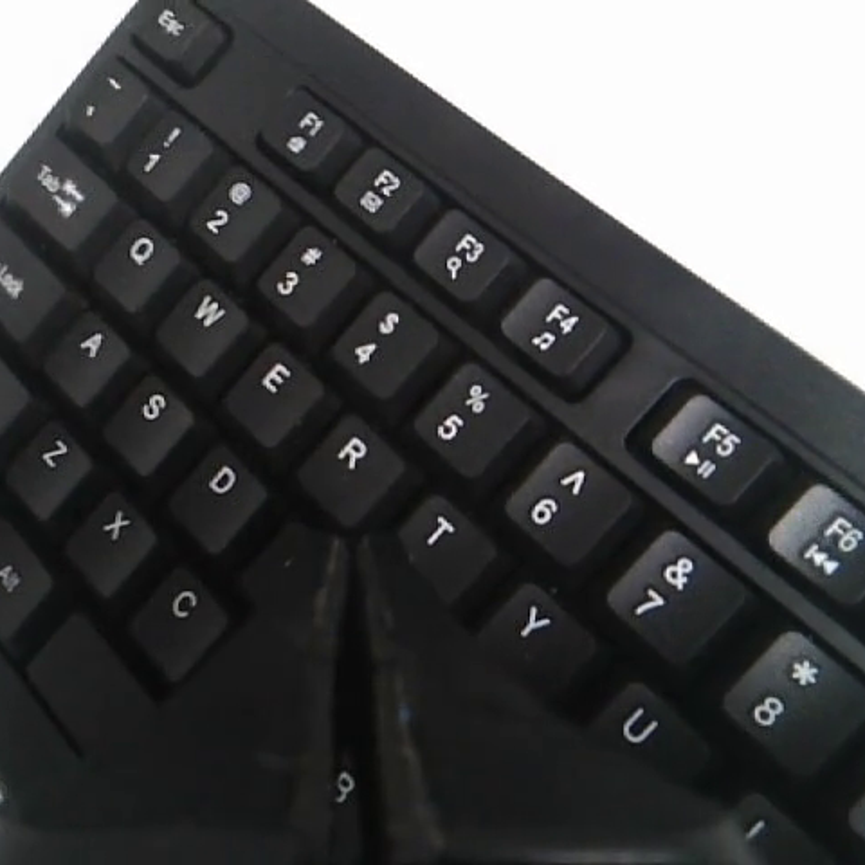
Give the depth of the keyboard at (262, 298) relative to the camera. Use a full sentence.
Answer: From the viewpoint of this photo, the keyboard is 6.1 in away.
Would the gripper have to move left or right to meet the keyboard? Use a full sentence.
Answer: Relative to the gripper, the keyboard is on the left.
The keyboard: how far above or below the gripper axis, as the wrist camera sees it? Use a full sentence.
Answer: The up/down move of the end effector in its own frame that lines it up with the keyboard is 1.4 in up.
